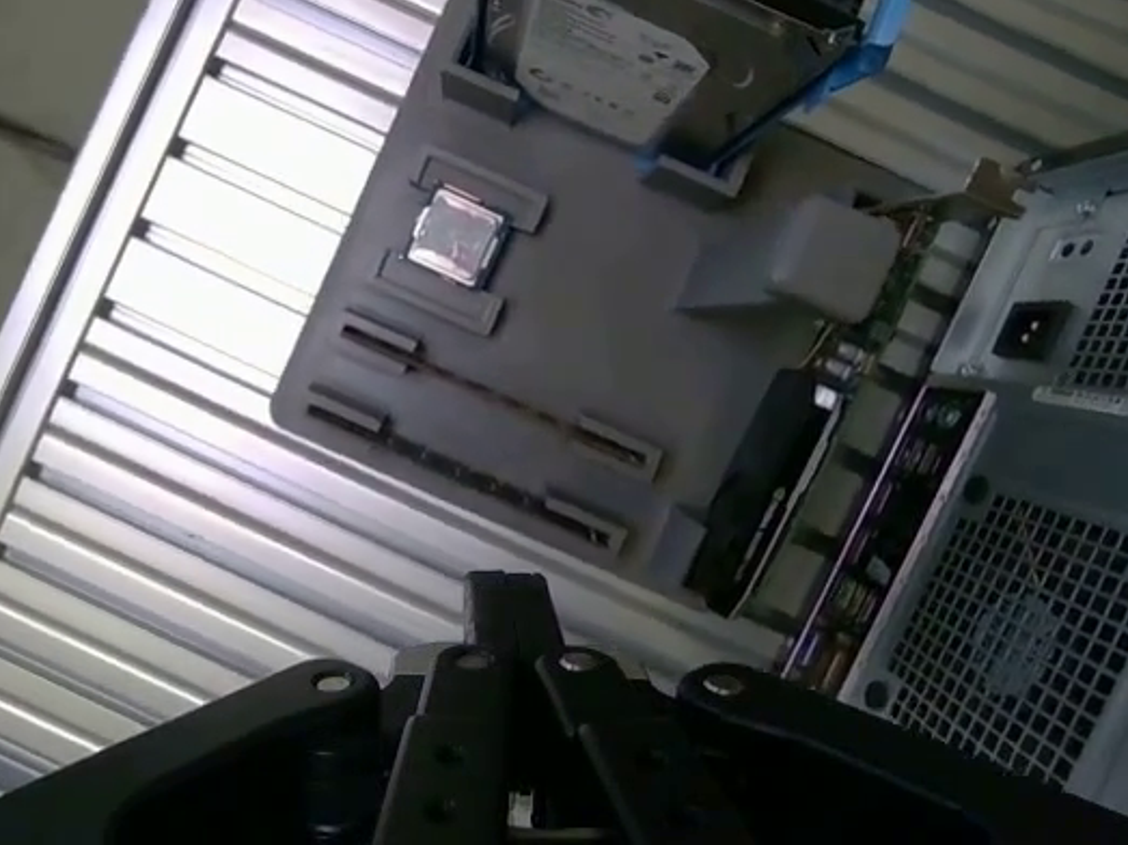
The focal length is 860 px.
The estimated depth of the small square processor at pixel (456,240) from the camera is 35.6 centimetres.
From the image, the width of the small square processor at pixel (456,240) is estimated at 3.7 centimetres.
